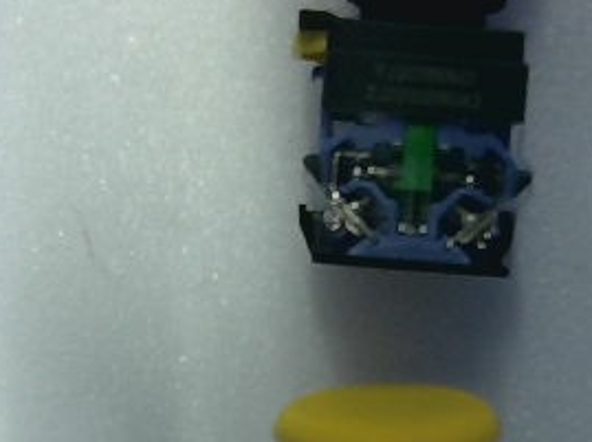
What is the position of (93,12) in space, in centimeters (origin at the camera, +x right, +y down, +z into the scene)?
(-3.8, -3.9, 19.4)

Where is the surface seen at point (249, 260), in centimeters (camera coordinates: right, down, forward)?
(-0.9, 0.8, 19.3)

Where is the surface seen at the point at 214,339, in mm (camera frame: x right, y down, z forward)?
(-15, 23, 193)

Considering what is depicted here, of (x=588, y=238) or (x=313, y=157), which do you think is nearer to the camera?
(x=313, y=157)

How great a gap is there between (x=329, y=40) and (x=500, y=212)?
1.53 inches

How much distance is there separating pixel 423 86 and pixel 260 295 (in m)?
0.054

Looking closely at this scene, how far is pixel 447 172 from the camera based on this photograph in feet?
0.540

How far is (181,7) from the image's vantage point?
0.194 metres

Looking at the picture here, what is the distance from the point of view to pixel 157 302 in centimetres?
19.3

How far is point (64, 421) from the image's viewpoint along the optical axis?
0.193 m

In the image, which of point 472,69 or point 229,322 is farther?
point 229,322

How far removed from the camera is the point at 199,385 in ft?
0.633

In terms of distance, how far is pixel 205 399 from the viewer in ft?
0.632

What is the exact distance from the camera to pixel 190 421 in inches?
7.59

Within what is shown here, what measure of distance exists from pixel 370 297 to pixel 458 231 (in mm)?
33

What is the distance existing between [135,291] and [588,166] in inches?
3.49

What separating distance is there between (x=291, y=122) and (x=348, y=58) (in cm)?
3.3

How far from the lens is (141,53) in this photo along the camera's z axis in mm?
194

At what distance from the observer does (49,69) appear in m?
0.194

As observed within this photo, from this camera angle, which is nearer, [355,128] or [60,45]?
[355,128]
